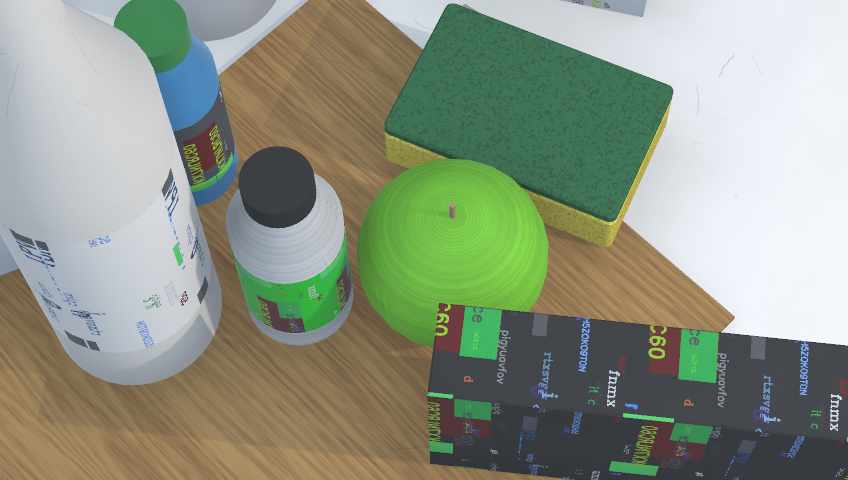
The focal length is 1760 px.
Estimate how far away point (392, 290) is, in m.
0.736
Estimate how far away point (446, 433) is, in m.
0.724
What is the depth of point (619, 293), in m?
0.797
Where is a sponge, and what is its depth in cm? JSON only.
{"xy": [531, 119], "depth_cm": 79.7}
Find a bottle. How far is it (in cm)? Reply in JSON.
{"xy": [290, 248], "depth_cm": 70.8}
